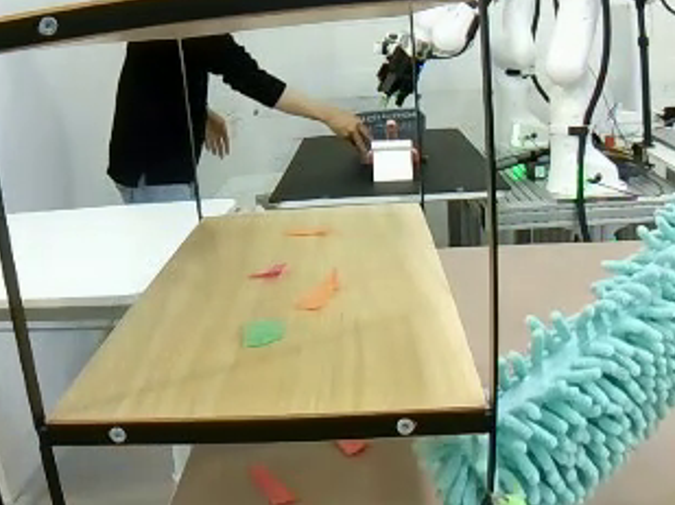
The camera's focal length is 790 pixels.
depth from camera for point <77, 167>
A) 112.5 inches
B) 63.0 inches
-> A)
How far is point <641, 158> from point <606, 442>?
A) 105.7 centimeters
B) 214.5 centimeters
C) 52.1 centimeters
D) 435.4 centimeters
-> B)
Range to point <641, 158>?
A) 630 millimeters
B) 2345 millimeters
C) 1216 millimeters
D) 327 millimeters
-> B)
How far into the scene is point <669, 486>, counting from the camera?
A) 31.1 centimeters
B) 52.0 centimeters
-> B)
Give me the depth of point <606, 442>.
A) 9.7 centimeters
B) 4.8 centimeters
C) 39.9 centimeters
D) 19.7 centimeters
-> C)
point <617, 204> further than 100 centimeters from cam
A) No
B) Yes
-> B)
